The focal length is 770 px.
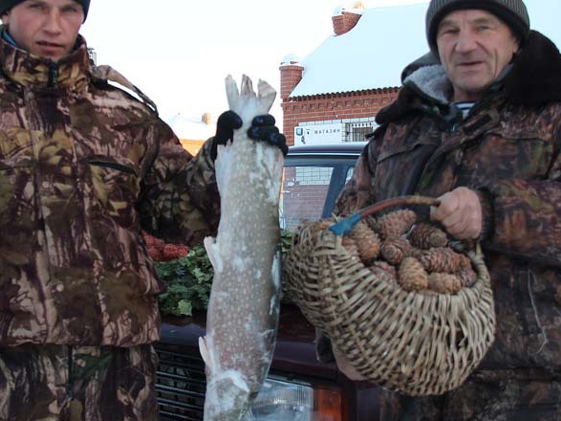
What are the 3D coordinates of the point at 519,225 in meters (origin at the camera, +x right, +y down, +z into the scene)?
(0.67, 0.04, 2.17)

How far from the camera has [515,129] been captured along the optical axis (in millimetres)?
2379

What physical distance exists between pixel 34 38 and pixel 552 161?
1632 millimetres

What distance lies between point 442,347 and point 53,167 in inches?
48.8

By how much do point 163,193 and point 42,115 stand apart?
0.47m

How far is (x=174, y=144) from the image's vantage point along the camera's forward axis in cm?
263

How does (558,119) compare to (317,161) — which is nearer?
(558,119)

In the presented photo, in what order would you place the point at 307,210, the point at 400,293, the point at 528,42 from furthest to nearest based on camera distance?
1. the point at 307,210
2. the point at 528,42
3. the point at 400,293

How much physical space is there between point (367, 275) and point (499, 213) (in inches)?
16.9

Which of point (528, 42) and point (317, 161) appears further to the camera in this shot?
point (317, 161)

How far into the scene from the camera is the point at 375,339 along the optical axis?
2.04 m

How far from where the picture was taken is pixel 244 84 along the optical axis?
2.39 meters

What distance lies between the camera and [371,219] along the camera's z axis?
230 centimetres

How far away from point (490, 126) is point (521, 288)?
1.65 feet

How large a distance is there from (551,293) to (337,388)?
1.04m

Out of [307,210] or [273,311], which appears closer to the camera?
[273,311]

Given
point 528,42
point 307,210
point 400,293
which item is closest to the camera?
point 400,293

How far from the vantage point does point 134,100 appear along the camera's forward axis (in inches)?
101

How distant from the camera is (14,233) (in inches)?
87.9

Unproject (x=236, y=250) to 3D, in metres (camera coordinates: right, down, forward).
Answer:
(-0.14, 0.12, 2.37)

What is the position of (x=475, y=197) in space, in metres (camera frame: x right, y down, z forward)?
(0.55, -0.04, 2.20)

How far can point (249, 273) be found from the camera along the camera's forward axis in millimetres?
2387

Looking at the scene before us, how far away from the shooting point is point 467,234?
2.19 meters
